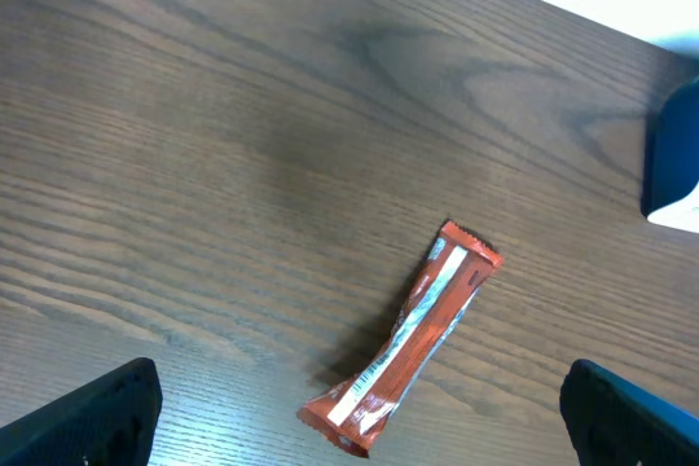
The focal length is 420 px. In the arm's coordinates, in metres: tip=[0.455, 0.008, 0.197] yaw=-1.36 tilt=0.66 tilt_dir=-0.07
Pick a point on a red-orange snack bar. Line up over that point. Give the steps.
Red-orange snack bar: pixel (350, 413)
Going straight down, the gripper lands at: (296, 330)
Offset right in the image ≈ 0.032 m
Offset up in the image ≈ -0.049 m
Image right, in the arm's axes = (cos(yaw), sin(yaw)) = (cos(-1.36), sin(-1.36)) = (0.209, -0.978)
Image up, in the arm's axes = (-sin(yaw), cos(yaw)) = (0.978, 0.209)
Move = offset right · image right + offset up · image up = 0.032 · (0.209, -0.978) + (-0.049) · (0.978, 0.209) = (-0.041, -0.042) m
Target = tip + move = (0.455, 0.008) + (-0.041, -0.042) = (0.414, -0.034) m
Distance to move = √((-0.041)² + (-0.042)²) = 0.059 m
Lined up before moving (within 0.02 m)? 0.059 ≥ 0.02, so no
